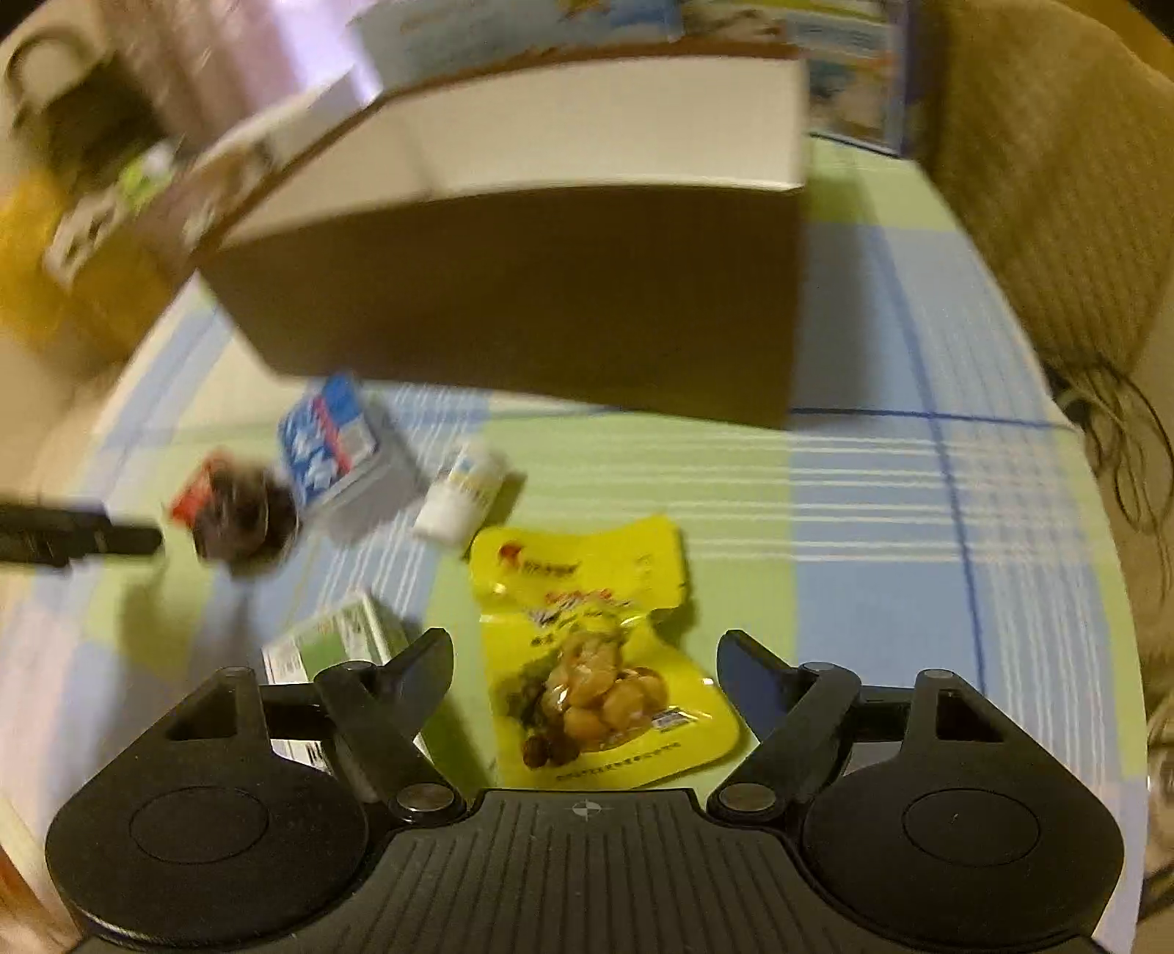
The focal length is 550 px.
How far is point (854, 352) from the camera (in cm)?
24.8
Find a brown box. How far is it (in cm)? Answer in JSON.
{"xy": [585, 227], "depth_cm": 17.2}
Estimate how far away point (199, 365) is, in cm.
39.1
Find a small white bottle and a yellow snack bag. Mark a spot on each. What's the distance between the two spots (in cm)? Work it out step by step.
Small white bottle: at (458, 501), depth ≈ 22.1 cm
Yellow snack bag: at (596, 704), depth ≈ 17.0 cm
Gap in the image plane ≈ 8.6 cm
Depth gap = 22.1 - 17.0 = 5.1 cm
Total distance = sqrt(gap in the image plane^2 + depth gap^2) = sqrt(8.6^2 + 5.1^2) = 10.0 cm
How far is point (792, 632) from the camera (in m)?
0.186
